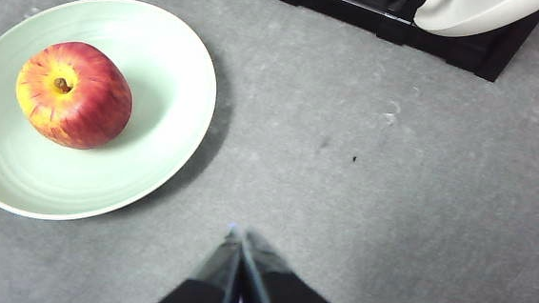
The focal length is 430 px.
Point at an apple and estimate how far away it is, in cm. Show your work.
Position in the image: (74, 95)
Endpoints: (42, 50), (106, 141)
Apparent size = sqrt((106 - 42)**2 + (141 - 50)**2) = 111 px
True size ~ 7.2 cm
Depth = focal length * true size / apparent size = 430 * 7.2 / 111 = 27.9 cm
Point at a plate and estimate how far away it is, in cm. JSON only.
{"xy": [36, 177], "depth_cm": 31.5}
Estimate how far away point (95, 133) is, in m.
0.289
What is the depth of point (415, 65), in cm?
36.1
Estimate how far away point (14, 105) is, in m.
0.344
